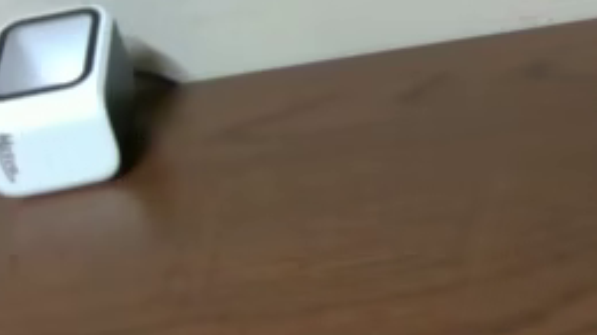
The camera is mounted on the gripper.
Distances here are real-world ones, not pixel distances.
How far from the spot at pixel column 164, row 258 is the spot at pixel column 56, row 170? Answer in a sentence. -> The distance from the spot at pixel column 56, row 170 to the spot at pixel column 164, row 258 is 12.5 cm.
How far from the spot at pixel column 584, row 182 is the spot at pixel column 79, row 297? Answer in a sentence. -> The distance from the spot at pixel column 79, row 297 to the spot at pixel column 584, row 182 is 27.7 cm.
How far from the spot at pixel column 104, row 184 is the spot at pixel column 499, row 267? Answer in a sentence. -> The distance from the spot at pixel column 499, row 267 to the spot at pixel column 104, row 184 is 28.3 cm.
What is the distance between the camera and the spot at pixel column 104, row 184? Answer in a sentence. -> Seen from the camera, the spot at pixel column 104, row 184 lies at a depth of 52.3 cm.
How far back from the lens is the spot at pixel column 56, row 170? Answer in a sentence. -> The spot at pixel column 56, row 170 appears at a camera distance of 51.4 cm.
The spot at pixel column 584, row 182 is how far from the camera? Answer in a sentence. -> The depth of the spot at pixel column 584, row 182 is 38.8 cm.
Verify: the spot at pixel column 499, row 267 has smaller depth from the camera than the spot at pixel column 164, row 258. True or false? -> True
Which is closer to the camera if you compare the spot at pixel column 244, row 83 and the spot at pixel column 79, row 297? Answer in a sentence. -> Of the spot at pixel column 244, row 83 and the spot at pixel column 79, row 297, the camera is closer to the spot at pixel column 79, row 297.
